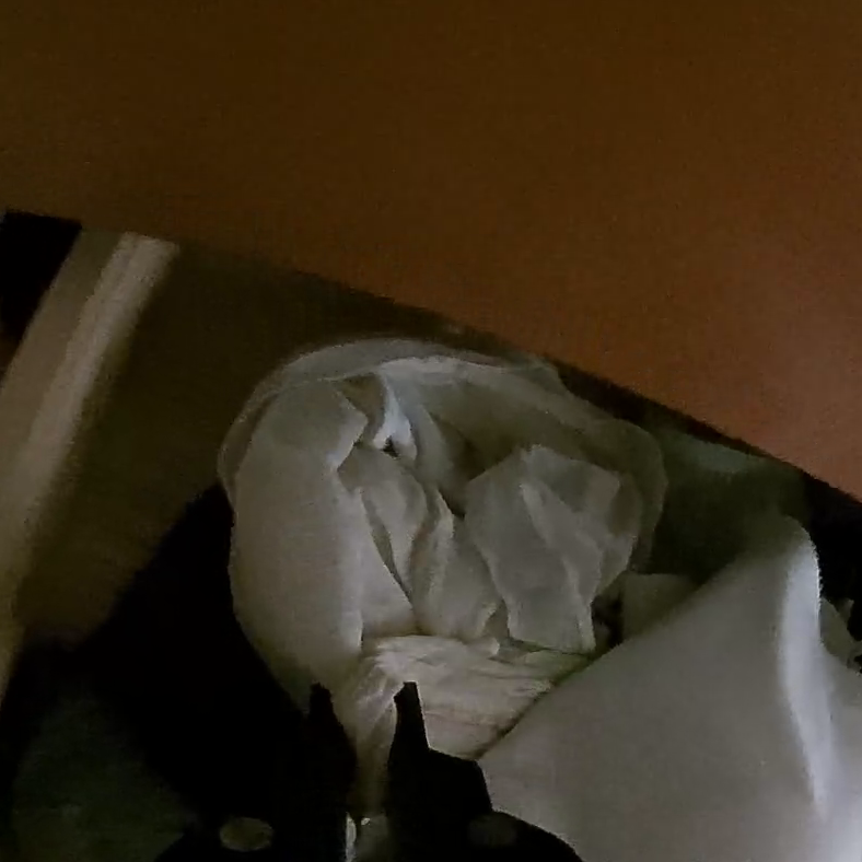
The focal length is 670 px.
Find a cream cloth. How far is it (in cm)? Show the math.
Pixel: (444, 546)
Edges: (326, 345), (549, 690)
Apparent size = √((549 - 326)² + (690 - 345)²) = 411 px
True size ≈ 9.5 cm
Distance = focal length · true size / apparent size = 670 · 9.5 / 411 = 15.5 cm
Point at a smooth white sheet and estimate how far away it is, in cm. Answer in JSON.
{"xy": [685, 765], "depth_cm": 13.0}
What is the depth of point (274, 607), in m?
0.13
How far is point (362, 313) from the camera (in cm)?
19.9
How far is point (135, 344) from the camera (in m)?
0.17
